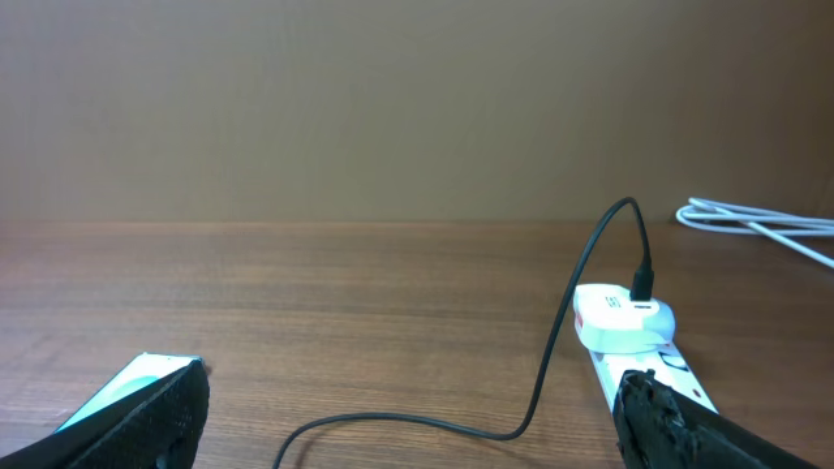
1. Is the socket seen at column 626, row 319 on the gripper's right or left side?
right
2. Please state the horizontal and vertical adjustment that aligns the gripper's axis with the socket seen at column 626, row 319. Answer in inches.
6.4 to the right, then 4.9 down
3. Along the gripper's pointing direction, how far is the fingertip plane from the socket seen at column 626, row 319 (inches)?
7.8
